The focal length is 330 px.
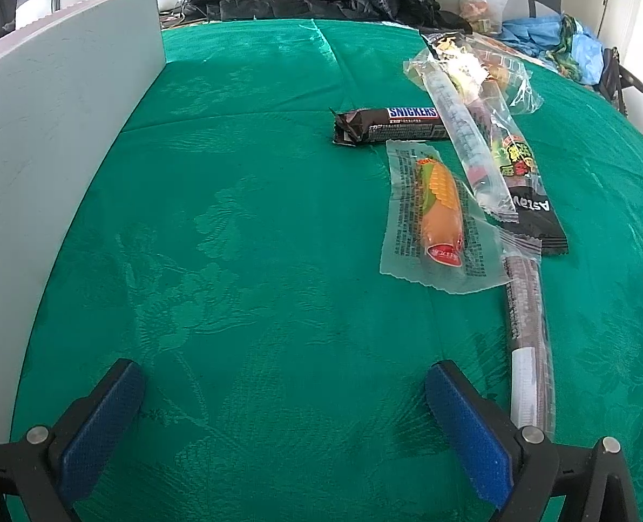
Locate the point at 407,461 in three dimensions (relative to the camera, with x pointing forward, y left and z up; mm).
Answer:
(94, -31, -67)

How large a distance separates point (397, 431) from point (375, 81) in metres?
0.28

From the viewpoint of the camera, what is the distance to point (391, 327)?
0.12m

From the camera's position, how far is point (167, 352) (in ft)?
0.36

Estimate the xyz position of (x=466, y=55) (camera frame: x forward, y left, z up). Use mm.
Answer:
(206, -119, 159)

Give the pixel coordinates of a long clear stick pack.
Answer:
(467, 128)

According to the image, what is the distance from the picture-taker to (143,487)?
7.8cm

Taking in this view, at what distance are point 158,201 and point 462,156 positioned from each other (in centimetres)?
17.5

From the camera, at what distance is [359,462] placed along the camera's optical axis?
0.306ft

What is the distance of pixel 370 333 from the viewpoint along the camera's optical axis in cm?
12.2

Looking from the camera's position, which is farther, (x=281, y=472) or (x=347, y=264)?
(x=347, y=264)

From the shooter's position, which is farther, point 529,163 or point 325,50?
point 325,50

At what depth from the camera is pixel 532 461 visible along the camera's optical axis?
0.181 ft

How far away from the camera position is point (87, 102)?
14.4 centimetres

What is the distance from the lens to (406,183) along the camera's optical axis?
0.18 meters

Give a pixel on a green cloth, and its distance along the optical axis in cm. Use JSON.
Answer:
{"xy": [256, 231], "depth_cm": 14.7}

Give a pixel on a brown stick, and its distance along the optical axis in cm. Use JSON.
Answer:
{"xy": [528, 328], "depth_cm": 11.6}

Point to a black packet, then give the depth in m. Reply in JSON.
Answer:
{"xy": [529, 198], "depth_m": 0.166}

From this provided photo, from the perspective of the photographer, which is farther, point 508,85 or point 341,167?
point 508,85

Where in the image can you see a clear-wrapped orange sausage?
(438, 215)

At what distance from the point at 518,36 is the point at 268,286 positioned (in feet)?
4.78

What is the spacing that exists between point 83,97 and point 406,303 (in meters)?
0.20
